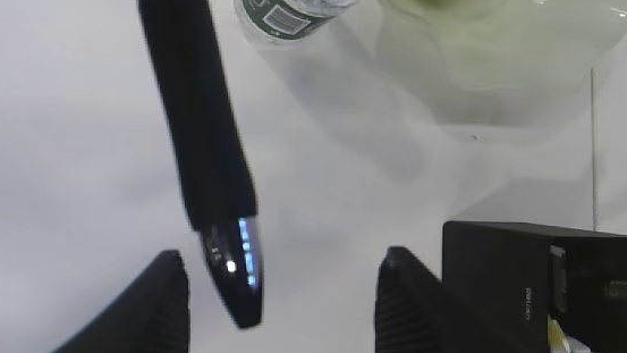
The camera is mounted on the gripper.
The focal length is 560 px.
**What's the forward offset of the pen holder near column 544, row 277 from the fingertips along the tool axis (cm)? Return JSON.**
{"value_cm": 14.2}

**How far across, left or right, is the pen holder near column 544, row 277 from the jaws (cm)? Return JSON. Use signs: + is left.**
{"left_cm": -14.4}

